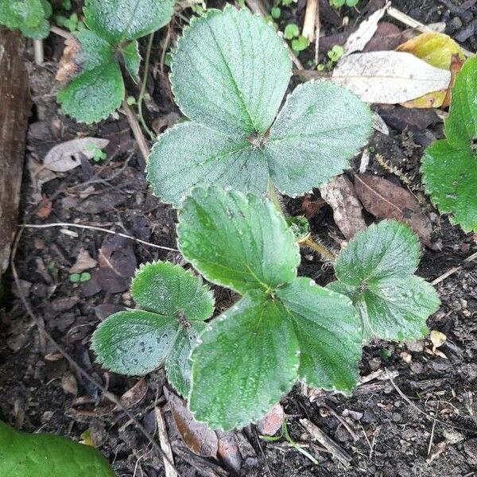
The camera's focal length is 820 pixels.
Operator: The small stick at [95, 228] length? Roughly is fine.
Robot: Judging from the image, the small stick at [95, 228] is about 9 cm long.
Operator: Is the dry leaf at [389, 75]'s width under 4 cm? Return a boolean.
Robot: True
Operator: So how long's the dry leaf at [389, 75]? Roughly is fine.
Robot: The physical length of the dry leaf at [389, 75] comes to roughly 7 cm.
Operator: Is the breadth of the trifoliate leaf at [249, 115] smaller than 17 cm? Return a boolean.
Robot: True
Operator: Give the depth of the small stick at [95, 228] relative to the camera. Roughly is fine.
Robot: The depth of the small stick at [95, 228] is 47 cm.
